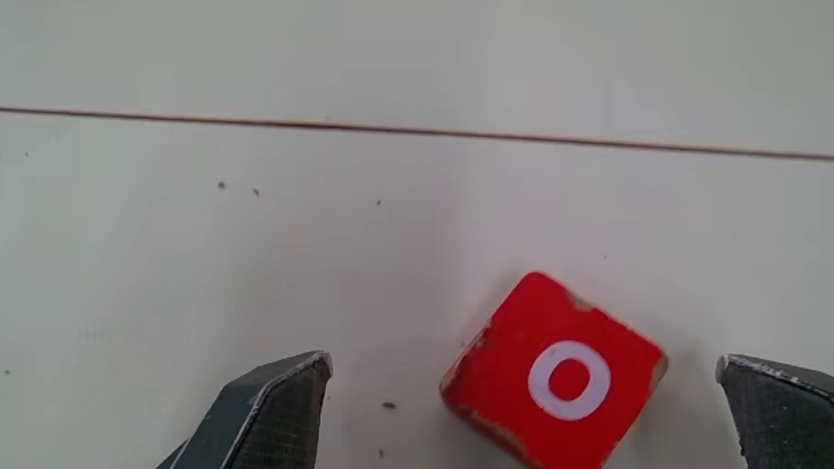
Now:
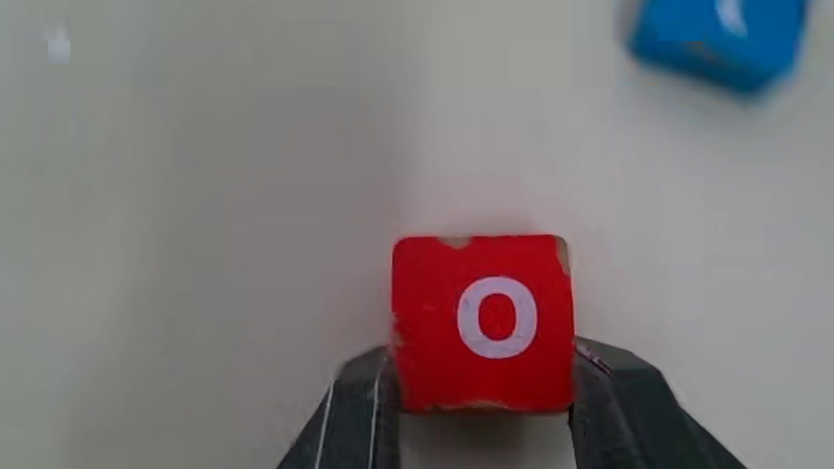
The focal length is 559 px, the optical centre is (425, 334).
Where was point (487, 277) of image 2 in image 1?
moved
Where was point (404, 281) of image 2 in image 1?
moved
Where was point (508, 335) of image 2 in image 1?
moved
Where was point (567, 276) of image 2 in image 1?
moved
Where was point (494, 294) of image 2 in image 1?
moved
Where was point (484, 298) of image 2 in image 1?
moved
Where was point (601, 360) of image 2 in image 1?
on the gripper
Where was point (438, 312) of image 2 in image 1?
moved
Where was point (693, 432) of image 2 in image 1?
on the gripper
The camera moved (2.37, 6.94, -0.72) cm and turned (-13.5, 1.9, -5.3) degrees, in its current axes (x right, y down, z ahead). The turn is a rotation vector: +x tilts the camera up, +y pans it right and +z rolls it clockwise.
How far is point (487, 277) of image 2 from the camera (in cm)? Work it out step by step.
Match in image 1: it moved, so can't triangulate
Depth ~ 9.0 cm
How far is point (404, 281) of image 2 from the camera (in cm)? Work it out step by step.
Match in image 1: it moved, so can't triangulate
Depth ~ 9.1 cm
